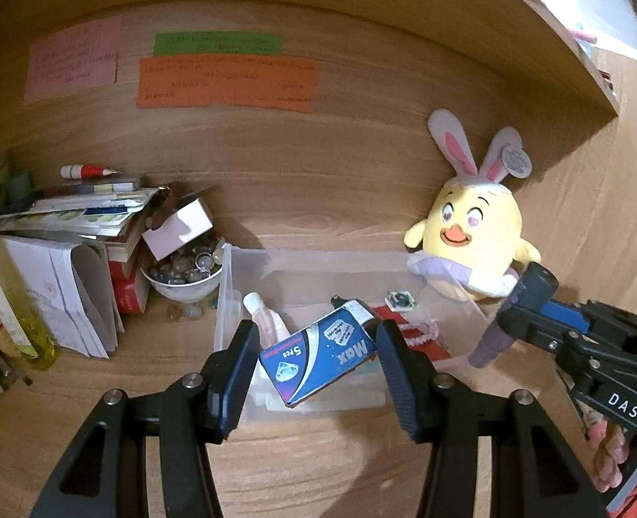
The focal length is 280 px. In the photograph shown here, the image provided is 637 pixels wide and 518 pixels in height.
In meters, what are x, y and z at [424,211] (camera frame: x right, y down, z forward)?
(0.174, -0.078, 0.436)

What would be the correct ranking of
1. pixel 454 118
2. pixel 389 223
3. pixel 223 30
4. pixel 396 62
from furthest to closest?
pixel 389 223 → pixel 454 118 → pixel 396 62 → pixel 223 30

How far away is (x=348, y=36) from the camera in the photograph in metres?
0.254

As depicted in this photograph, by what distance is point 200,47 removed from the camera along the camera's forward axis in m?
0.220

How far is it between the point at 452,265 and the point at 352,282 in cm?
12.9

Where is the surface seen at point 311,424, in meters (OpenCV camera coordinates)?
(-0.006, 0.144, 0.215)

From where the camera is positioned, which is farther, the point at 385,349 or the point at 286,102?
the point at 286,102

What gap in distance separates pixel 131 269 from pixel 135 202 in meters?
0.084

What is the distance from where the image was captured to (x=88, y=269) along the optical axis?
181mm

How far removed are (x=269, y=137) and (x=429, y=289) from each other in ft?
0.910

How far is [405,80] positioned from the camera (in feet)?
0.995

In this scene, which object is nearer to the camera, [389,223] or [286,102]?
[286,102]

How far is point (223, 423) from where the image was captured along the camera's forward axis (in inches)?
2.63

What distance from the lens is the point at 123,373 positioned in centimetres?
21.0

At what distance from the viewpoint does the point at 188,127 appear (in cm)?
26.9

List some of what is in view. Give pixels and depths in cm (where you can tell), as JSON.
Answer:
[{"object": "clear plastic bin", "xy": [227, 298]}, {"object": "tube", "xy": [492, 339], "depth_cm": 15.1}, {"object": "little square card", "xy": [399, 300], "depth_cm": 34.9}, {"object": "yellow chick plush", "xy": [475, 238], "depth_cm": 32.1}, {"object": "small blue box", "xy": [318, 362], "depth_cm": 11.3}, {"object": "pale pink bottle", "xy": [262, 312], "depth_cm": 28.8}]

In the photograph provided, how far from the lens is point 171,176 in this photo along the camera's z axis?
0.962 feet

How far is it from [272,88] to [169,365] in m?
0.314
